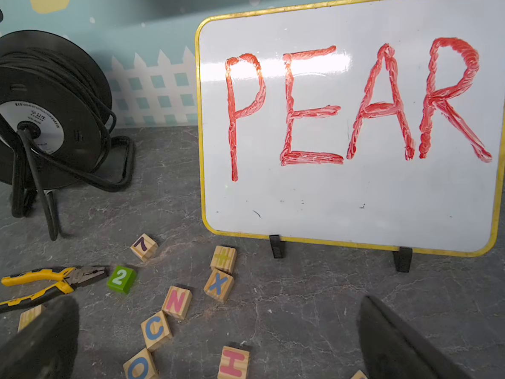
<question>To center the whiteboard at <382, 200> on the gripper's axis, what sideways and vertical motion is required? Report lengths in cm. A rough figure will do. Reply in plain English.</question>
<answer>Go 20 cm right and 12 cm down.</answer>
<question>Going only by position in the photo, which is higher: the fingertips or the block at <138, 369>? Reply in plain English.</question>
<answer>In the photo, the fingertips appear higher than the block at <138, 369>.</answer>
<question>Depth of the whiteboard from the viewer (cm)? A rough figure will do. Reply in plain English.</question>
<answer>That's 35 cm.</answer>
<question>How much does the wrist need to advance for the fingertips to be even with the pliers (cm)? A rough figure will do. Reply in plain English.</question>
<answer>Roughly 24 cm ahead of the tips.</answer>
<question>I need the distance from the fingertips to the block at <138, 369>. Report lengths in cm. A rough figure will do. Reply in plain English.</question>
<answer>It's 31 cm.</answer>
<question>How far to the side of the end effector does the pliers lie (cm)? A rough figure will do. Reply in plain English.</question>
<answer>Probably 22 cm left.</answer>
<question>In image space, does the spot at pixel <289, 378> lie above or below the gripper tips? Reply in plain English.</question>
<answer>The spot at pixel <289, 378> appears below the gripper tips in the camera image.</answer>
